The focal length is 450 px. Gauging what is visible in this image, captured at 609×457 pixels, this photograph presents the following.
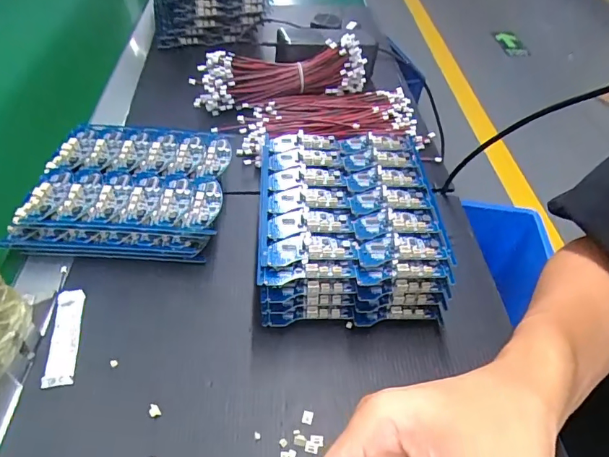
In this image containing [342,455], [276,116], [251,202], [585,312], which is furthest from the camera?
[276,116]

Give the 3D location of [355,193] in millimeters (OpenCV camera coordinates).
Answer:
(42, -29, 373)

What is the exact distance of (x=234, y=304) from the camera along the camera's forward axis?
14.59 inches

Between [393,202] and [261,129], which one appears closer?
[393,202]

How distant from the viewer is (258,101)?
1.799ft

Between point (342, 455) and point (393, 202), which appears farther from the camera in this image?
point (393, 202)

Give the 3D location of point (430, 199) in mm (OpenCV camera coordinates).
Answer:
(104, -24, 369)

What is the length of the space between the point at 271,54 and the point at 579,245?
0.444 m

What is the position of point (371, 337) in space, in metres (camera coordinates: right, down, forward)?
(0.053, 0.085, 0.353)

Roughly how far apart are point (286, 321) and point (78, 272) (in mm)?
183

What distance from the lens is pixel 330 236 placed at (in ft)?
1.104

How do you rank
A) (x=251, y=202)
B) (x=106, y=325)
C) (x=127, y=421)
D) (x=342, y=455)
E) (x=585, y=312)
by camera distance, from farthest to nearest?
(x=251, y=202)
(x=106, y=325)
(x=127, y=421)
(x=585, y=312)
(x=342, y=455)

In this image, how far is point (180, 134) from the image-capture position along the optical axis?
45.2 cm

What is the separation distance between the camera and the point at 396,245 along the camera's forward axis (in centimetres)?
33.3

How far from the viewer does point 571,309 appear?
26.3 centimetres

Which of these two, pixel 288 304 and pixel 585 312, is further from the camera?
pixel 288 304

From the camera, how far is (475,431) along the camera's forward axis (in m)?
0.179

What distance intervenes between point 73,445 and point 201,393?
0.083 meters

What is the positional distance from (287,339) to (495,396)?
18.8cm

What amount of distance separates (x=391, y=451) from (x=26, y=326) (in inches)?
10.50

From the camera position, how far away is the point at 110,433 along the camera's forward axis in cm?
29.2

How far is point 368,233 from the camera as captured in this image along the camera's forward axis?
342 millimetres

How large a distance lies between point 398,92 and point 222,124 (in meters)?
0.238
